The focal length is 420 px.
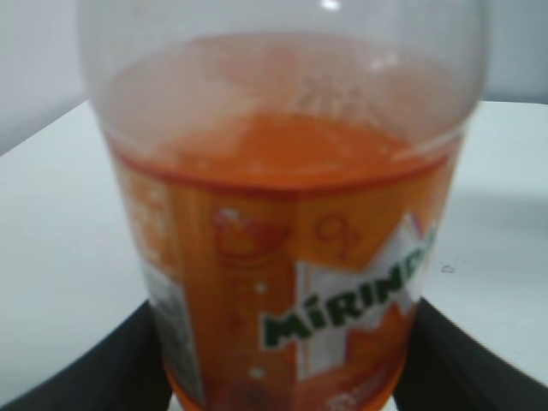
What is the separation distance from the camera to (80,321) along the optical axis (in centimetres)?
23.6

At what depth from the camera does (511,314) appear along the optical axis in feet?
0.80

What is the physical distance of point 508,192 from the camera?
13.83 inches

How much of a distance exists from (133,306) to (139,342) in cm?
16.9

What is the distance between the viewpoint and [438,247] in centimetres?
29.3

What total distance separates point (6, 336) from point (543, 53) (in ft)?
1.84

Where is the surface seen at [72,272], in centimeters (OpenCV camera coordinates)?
(-12.7, 5.1, 26.7)

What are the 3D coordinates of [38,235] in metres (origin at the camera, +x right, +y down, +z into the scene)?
(-0.164, 0.031, 0.296)

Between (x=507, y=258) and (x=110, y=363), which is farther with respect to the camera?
(x=507, y=258)

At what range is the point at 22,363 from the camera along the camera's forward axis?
0.21 meters

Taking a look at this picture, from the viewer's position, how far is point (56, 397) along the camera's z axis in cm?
7.1

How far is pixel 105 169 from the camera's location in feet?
1.22

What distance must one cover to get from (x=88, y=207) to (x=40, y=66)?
26.0cm

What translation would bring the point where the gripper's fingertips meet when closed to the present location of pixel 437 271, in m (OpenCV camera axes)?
(0.103, 0.016, 0.153)

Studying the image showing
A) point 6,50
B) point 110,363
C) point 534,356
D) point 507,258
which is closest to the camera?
point 110,363

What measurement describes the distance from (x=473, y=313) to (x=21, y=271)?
0.902 feet

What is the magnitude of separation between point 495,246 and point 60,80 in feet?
1.64

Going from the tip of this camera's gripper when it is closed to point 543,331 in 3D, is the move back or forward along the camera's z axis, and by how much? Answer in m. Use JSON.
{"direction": "forward", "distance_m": 0.116}

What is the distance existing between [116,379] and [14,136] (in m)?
0.48

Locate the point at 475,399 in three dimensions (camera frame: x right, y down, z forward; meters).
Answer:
(0.032, 0.033, 0.068)

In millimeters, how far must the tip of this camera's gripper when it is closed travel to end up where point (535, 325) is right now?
192

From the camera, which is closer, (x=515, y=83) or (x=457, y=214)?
(x=457, y=214)

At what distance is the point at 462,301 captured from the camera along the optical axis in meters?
0.25

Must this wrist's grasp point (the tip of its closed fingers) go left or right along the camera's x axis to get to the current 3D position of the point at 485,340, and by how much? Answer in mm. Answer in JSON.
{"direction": "right", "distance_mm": 112}

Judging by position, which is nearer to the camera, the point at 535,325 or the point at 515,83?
the point at 535,325

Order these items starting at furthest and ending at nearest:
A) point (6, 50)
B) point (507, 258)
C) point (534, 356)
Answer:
point (6, 50)
point (507, 258)
point (534, 356)

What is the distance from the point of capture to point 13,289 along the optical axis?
0.836 ft
